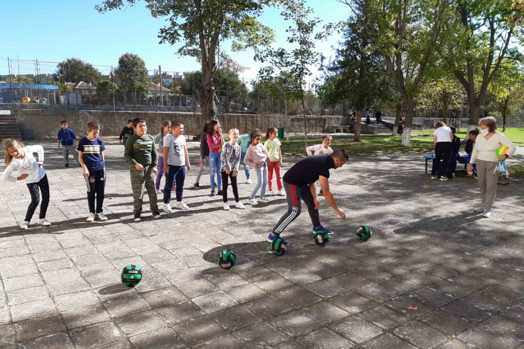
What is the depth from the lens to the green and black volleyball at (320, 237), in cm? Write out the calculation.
Opposite edges: (313, 237), (329, 237)
Real size parallel to the image plane ≈ 23.4 cm
Size in pixels = 329 - 313 = 16 px
Focal length ≈ 390 px
Depth = focal length · real size / size in pixels = 390 · 23.4 / 16 = 570.4 cm
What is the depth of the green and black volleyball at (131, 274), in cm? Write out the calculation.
Opposite edges: (131, 264), (131, 287)
Real size parallel to the image plane ≈ 26.0 cm
Size in pixels = 287 - 264 = 23 px
Depth = focal length · real size / size in pixels = 390 · 26.0 / 23 = 440.9 cm
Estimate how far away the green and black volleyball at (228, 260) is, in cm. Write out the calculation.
Opposite edges: (226, 249), (226, 269)
Real size parallel to the image plane ≈ 25.3 cm
Size in pixels = 269 - 249 = 20 px
Depth = focal length · real size / size in pixels = 390 · 25.3 / 20 = 493.4 cm
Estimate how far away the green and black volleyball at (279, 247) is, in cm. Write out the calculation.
Opposite edges: (278, 237), (278, 255)
Real size parallel to the image plane ≈ 24.9 cm
Size in pixels = 255 - 237 = 18 px
Depth = focal length · real size / size in pixels = 390 · 24.9 / 18 = 539.5 cm
